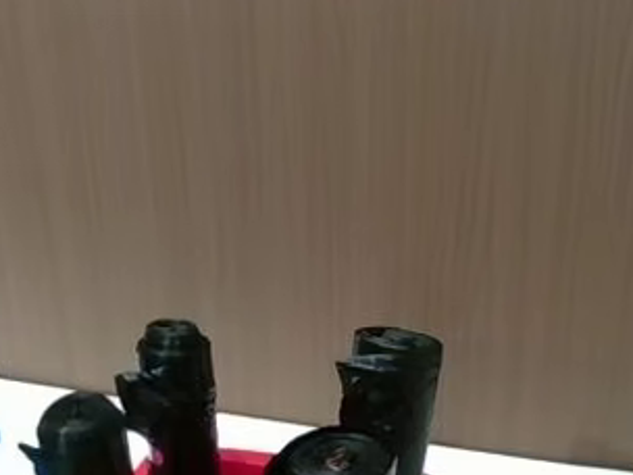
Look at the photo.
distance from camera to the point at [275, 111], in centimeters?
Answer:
59 cm
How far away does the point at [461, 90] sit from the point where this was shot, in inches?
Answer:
21 in
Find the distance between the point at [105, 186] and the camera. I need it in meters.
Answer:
0.65 m
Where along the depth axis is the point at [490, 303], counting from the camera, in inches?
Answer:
23 in
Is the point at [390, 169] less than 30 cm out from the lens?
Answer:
No
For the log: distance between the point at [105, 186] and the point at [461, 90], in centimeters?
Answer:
29 cm
